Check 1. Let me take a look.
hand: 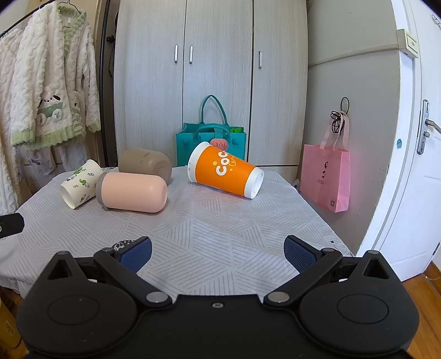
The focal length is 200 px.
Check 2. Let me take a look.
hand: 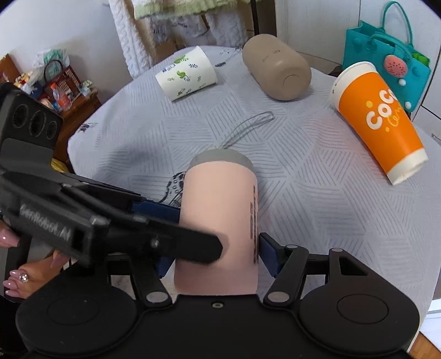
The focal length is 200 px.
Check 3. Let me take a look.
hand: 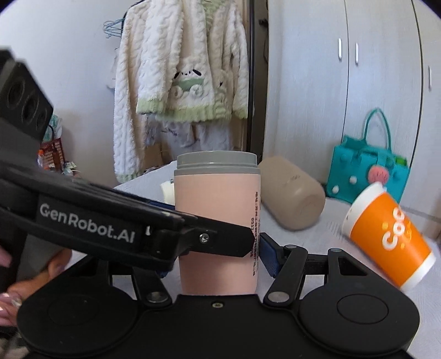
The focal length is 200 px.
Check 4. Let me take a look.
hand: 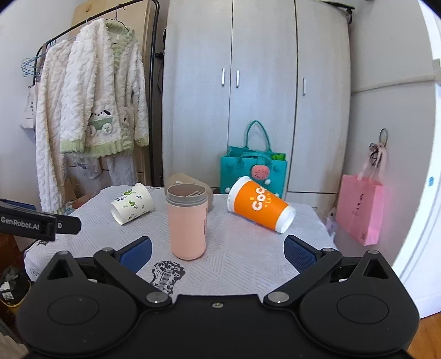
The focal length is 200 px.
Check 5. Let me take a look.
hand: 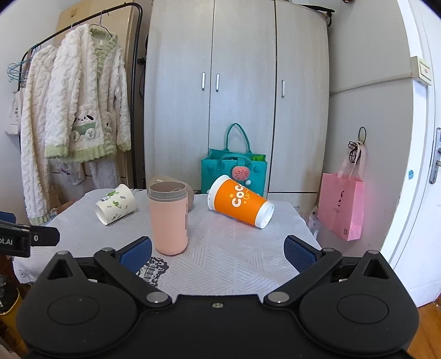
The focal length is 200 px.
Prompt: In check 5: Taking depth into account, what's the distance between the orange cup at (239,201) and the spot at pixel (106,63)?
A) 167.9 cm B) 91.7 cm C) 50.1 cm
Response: B)

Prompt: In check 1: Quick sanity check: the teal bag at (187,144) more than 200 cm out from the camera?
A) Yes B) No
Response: B)

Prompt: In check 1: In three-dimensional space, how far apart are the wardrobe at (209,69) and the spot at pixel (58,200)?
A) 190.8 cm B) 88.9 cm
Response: B)

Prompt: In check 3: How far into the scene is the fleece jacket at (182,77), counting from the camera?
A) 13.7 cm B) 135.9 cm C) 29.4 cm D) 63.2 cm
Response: D)

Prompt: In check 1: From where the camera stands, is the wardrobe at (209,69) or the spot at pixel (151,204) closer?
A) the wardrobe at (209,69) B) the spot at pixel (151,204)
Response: B)

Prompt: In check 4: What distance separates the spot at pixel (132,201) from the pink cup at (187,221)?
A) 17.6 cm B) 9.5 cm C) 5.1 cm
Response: A)

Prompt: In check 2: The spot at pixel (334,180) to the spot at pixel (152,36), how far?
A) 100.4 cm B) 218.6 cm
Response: A)

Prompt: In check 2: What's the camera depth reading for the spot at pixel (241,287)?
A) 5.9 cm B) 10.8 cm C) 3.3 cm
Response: B)

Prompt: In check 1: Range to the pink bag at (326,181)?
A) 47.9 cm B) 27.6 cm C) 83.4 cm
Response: C)

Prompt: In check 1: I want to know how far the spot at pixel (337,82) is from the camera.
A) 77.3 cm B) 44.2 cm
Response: A)

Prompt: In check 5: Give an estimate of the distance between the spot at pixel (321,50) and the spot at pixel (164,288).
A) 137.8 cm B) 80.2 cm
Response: A)

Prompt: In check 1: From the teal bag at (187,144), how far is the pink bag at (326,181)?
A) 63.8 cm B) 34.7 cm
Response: A)

